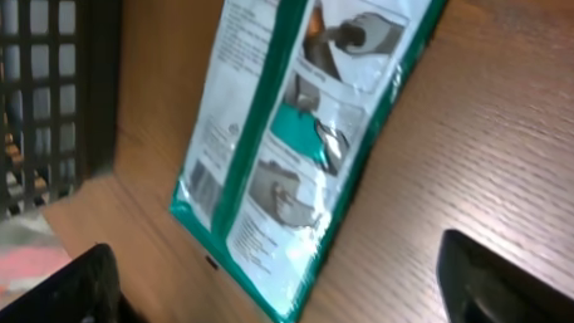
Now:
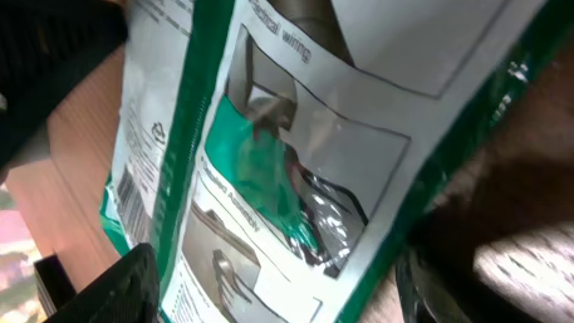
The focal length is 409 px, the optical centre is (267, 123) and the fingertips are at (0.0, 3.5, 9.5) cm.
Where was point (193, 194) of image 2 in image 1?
[260, 156]
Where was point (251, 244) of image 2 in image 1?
[296, 171]
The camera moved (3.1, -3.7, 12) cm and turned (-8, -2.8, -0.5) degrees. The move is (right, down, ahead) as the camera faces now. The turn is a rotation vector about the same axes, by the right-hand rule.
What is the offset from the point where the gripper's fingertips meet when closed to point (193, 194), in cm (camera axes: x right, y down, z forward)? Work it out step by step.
Match in image 1: (260, 156)
Lens distortion: small
Corrected for the turn = (260, 156) rotated by (8, 2.8, 0.5) degrees = (280, 99)
Parallax in y = 99 - 194 = -95 px
Pixels from centre = 99 - 123 = -24 px
Depth = (focal length · move down - pixels from centre · move ahead) / parallax = (409 · (-3.7) - (-24) · 12) / (-95) = (-1513.3 - (-288)) / (-95) = -1225.3 / (-95) = 12.9 cm
Right of the camera = (x - centre x) · depth / focal length = (193 - 267) · 12.9 / 409 = -2.3 cm
Down from the camera = (y - centre y) · depth / focal length = (194 - 123) · 12.9 / 409 = 2.2 cm
Offset = (right, down, depth) - fingertips = (-2.3, 2.2, 12.9) - (0.0, 3.5, 9.5) = (-2.3, -1.3, 3.4) cm
Would the fingertips close on that exact spot? no
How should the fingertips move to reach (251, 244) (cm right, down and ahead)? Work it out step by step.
Match in image 1: (296, 171)
Lens distortion: small
Corrected for the turn = (296, 171) rotated by (8, 2.8, 0.5) degrees = (316, 114)
Parallax in y = 114 - 244 = -130 px
Pixels from centre = 114 - 123 = -9 px
Depth = (focal length · move down - pixels from centre · move ahead) / parallax = (409 · (-3.7) - (-9) · 12) / (-130) = (-1513.3 - (-108)) / (-130) = -1405.3 / (-130) = 10.8 cm
Right of the camera = (x - centre x) · depth / focal length = (251 - 267) · 10.8 / 409 = -0.4 cm
Down from the camera = (y - centre y) · depth / focal length = (244 - 123) · 10.8 / 409 = 3.2 cm
Offset = (right, down, depth) - fingertips = (-0.4, 3.2, 10.8) - (0.0, 3.5, 9.5) = (-0.4, -0.3, 1.3) cm
Would the fingertips close on that exact spot? maybe
